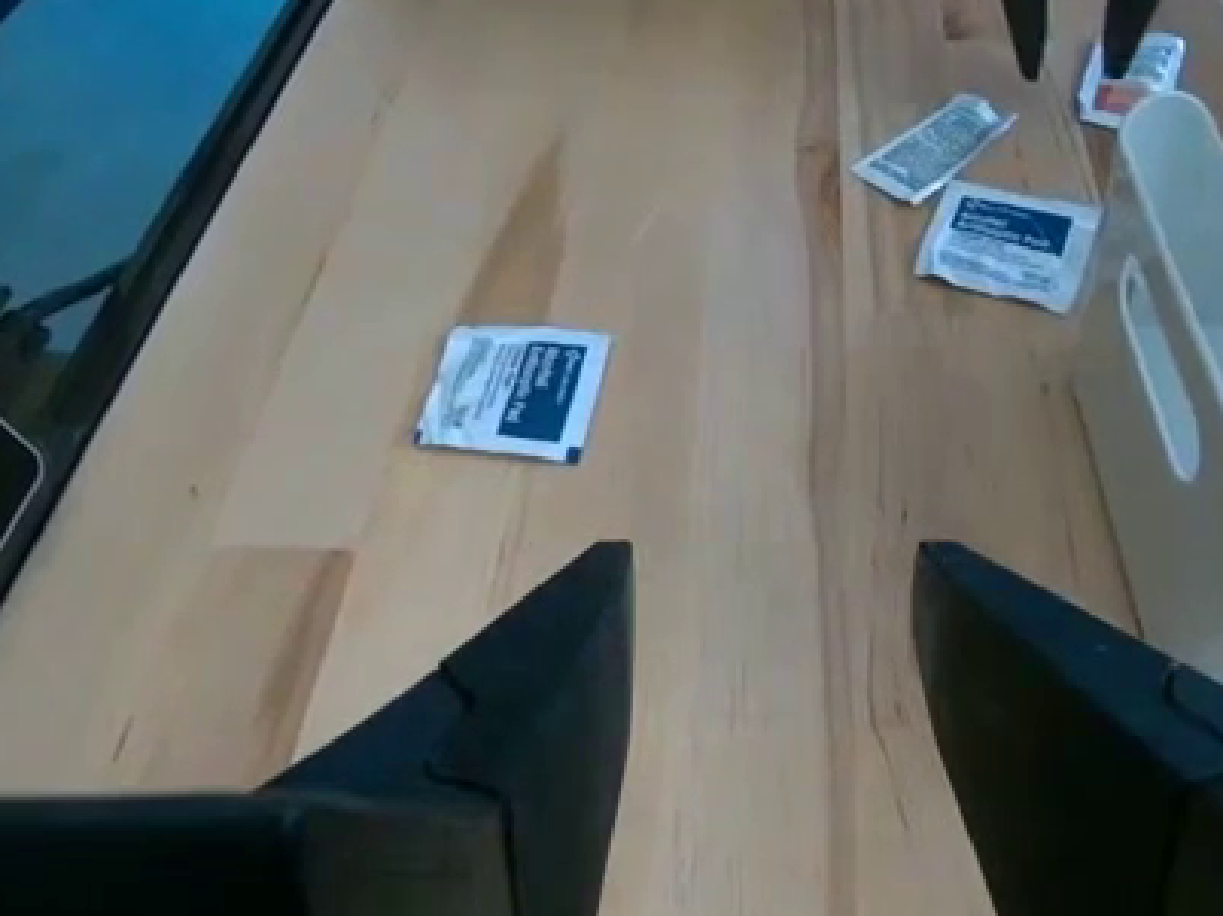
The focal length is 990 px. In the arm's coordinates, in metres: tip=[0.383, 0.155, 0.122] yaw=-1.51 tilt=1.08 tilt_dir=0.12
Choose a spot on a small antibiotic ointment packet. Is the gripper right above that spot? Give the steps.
Small antibiotic ointment packet: at (515, 388)
Where the gripper would land: (812, 895)
Error right in the picture ≈ -0.078 m
Error up in the picture ≈ 0.141 m
Picture right, in the arm's axes = (cos(yaw), sin(yaw)) = (cos(-1.51), sin(-1.51)) = (0.061, -0.998)
Picture up, in the arm's axes = (-sin(yaw), cos(yaw)) = (0.998, 0.061)
Move = error right × picture right + error up × picture up = -0.078 × (0.061, -0.998) + 0.141 × (0.998, 0.061) = (0.136, 0.086) m
Goal = tip + move = (0.383, 0.155) + (0.136, 0.086) = (0.519, 0.241) m
Length of the move = √(0.136² + 0.086²) = 0.161 m
Lined up (within 0.02 m)? 0.161 ≥ 0.02, so no
